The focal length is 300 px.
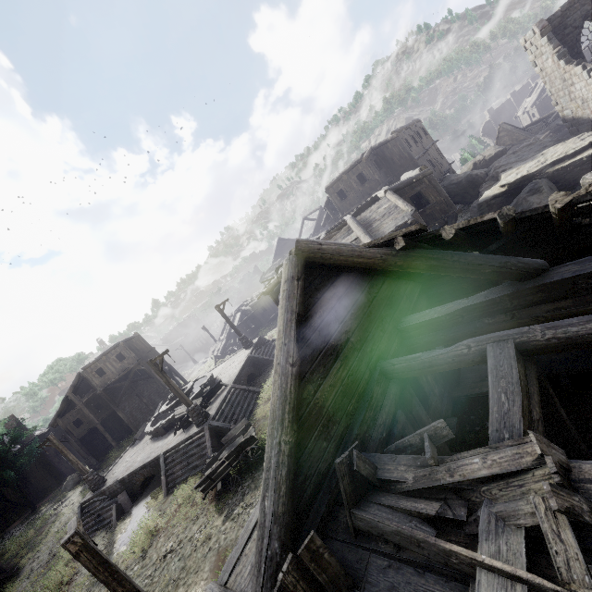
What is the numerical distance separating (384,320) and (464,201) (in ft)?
82.0

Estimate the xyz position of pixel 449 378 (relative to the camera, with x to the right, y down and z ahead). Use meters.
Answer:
(4.65, 2.52, 8.99)

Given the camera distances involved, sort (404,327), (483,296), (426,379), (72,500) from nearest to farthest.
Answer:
(483,296), (404,327), (426,379), (72,500)

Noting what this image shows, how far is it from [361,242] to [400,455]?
1248cm

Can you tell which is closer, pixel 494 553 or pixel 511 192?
pixel 494 553

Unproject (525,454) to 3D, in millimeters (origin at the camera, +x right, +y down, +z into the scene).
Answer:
(2292, 1582, 2951)

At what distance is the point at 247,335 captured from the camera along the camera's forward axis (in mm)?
36750

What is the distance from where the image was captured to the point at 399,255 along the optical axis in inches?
220

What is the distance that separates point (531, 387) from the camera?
427cm

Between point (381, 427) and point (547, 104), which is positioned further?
point (547, 104)

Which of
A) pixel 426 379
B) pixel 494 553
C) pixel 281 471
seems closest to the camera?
pixel 494 553

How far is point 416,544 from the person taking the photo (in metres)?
3.14

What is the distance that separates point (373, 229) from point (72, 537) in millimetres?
15219

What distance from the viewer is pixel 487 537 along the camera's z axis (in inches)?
111

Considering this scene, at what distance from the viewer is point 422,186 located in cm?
1616

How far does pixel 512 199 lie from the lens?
17.4 m

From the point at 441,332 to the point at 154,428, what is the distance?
68.2 feet

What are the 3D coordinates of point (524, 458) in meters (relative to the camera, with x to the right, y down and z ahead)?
(2.28, 1.61, 2.94)

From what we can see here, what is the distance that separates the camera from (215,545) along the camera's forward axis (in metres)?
10.4

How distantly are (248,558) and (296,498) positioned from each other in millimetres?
1859

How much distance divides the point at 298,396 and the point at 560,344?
3.82m

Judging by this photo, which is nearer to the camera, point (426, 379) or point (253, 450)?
point (426, 379)

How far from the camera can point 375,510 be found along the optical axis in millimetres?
3697
